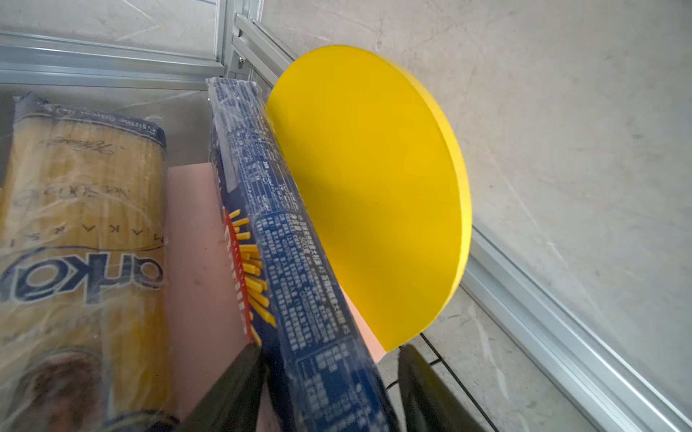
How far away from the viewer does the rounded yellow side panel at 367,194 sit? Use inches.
Roughly 5.8 in from the viewpoint.
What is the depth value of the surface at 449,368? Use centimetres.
Looks like 24.1 cm.
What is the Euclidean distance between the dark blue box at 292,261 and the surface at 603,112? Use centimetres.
About 17.9 cm, straight-line.
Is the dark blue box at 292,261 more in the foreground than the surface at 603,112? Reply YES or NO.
YES
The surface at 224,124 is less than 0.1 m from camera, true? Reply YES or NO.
NO
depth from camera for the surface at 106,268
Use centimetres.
Estimated at 10.9 cm.
